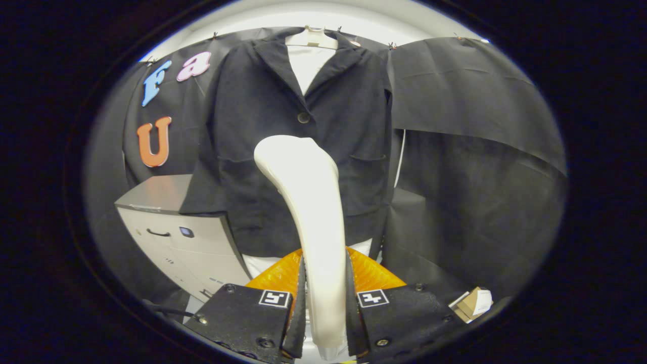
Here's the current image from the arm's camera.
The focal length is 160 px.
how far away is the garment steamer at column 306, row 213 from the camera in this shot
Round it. Roughly 5 inches.
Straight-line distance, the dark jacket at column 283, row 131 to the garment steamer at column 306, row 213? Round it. They're about 9 inches apart.
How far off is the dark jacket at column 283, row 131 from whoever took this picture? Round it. Close to 11 inches.
